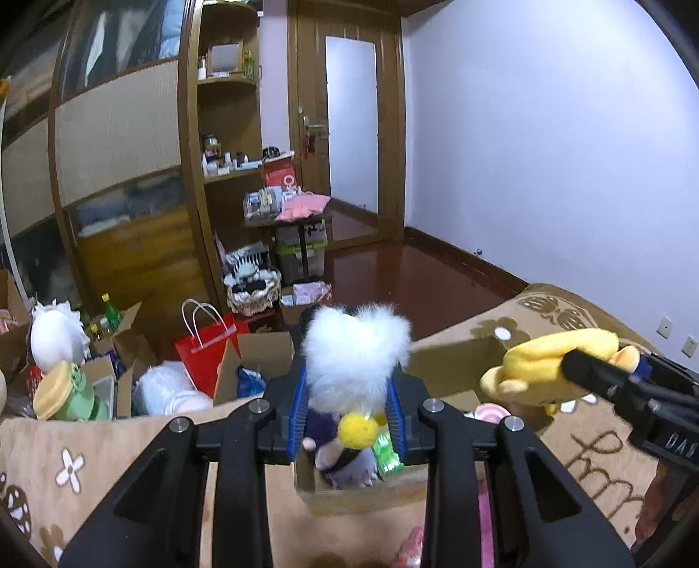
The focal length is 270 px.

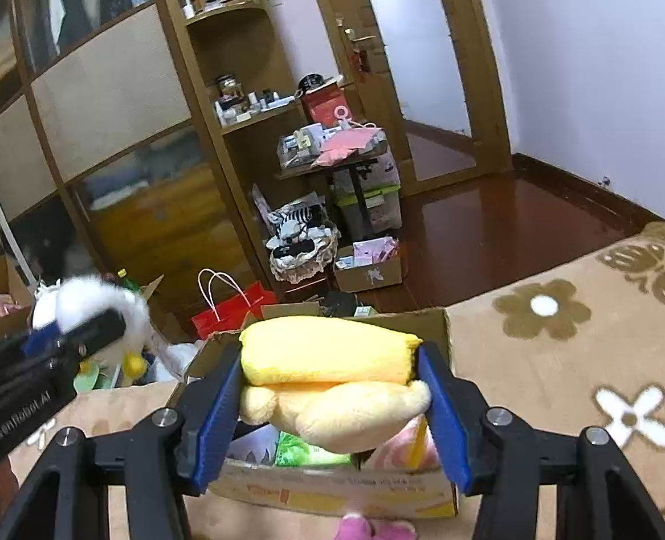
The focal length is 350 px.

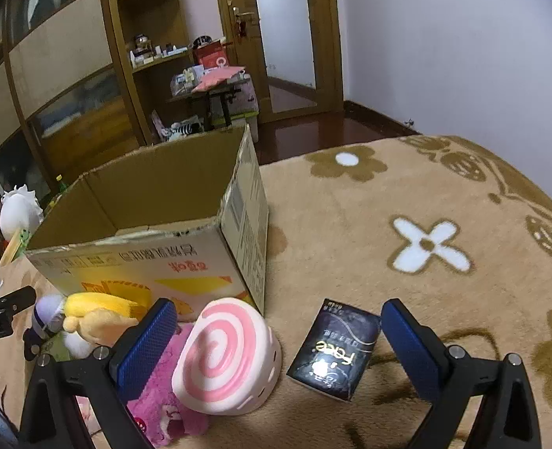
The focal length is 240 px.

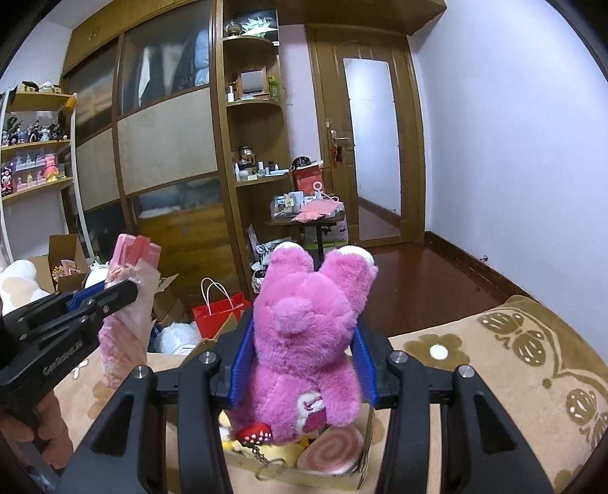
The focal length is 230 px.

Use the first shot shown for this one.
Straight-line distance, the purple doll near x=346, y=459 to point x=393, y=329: 0.2 meters.
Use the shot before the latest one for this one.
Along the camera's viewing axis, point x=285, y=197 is 0.3 meters out.
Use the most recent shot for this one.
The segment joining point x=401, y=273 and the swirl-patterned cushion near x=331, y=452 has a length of 1.5 meters.
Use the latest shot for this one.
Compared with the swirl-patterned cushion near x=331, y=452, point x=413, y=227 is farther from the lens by 1.8 meters.
